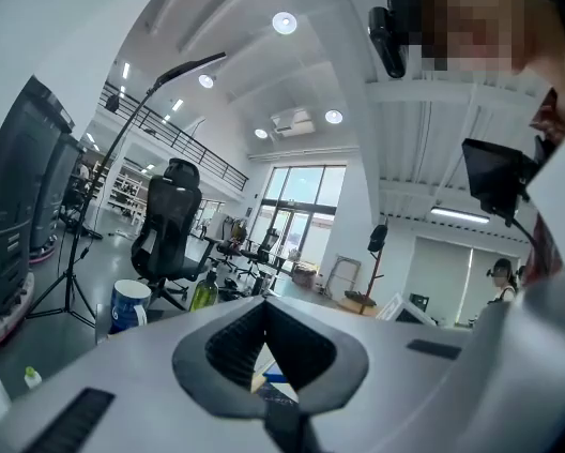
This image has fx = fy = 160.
From the lens, pixel column 299, row 205 is about 20.0 feet away.
The camera sees pixel column 234, row 109 at a depth of 18.3 feet.
From the viewpoint of this photo, pixel column 224, row 134 is 19.9 feet away.
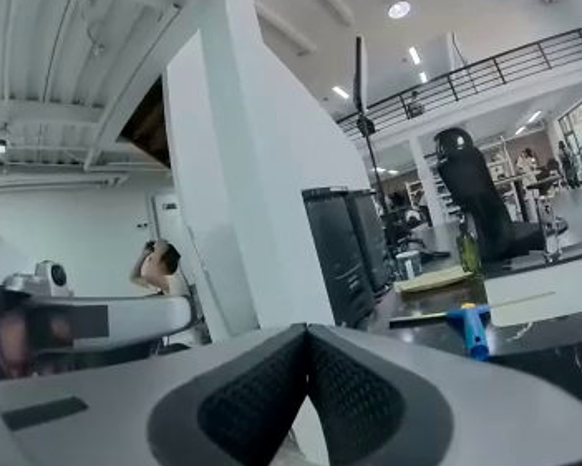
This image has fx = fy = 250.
From the lens, pixel column 523, row 271 is about 1.8 feet away.
The camera sees pixel column 408, row 58 at a depth of 17.6 feet.
From the viewpoint of this photo, pixel column 393, row 151 is 19.9 feet away.
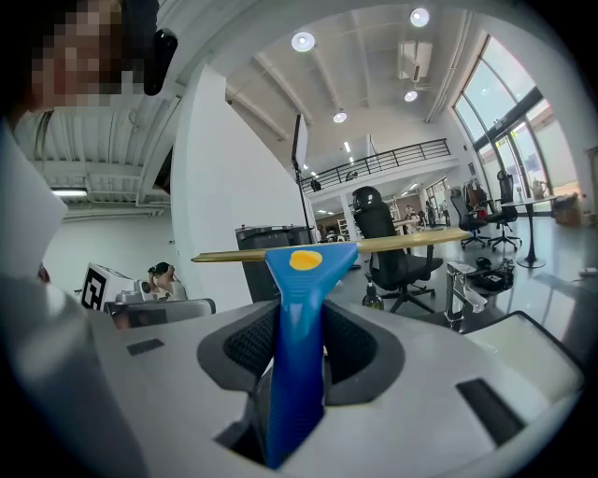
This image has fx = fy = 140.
From the lens, pixel column 405, row 121 is about 13.3 feet away.
The camera sees pixel column 355, row 197 at a depth of 3.6 feet.
From the viewpoint of this photo, pixel column 169, row 260 is 9.4 feet away.
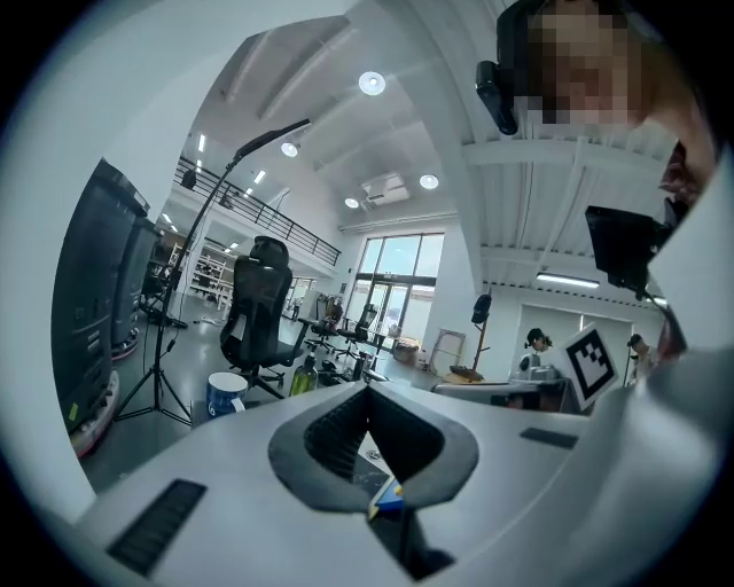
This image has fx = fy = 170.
From the lens, pixel column 498, row 335 is about 12.2 feet away.
The camera sees pixel column 405, row 269 at a depth of 19.7 feet.
From the viewpoint of this photo, pixel column 303, row 202 is 19.8 feet away.
